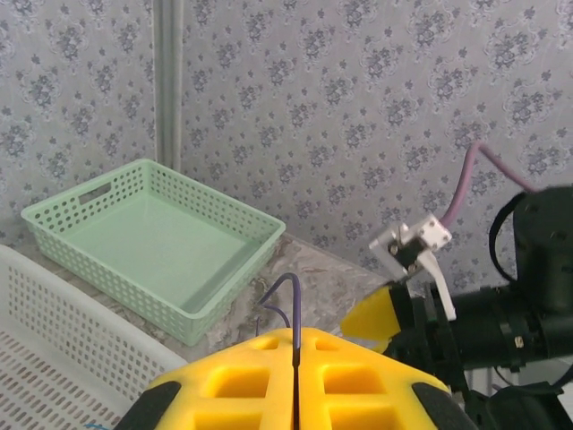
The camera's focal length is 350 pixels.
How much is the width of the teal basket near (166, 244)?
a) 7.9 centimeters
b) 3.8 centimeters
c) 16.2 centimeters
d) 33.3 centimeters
d) 33.3 centimeters
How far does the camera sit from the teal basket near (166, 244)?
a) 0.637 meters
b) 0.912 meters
a) 0.637 meters
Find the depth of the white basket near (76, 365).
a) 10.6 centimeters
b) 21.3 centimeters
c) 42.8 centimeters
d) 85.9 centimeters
c) 42.8 centimeters
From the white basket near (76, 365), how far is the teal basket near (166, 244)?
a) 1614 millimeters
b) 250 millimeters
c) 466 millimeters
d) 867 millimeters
b) 250 millimeters
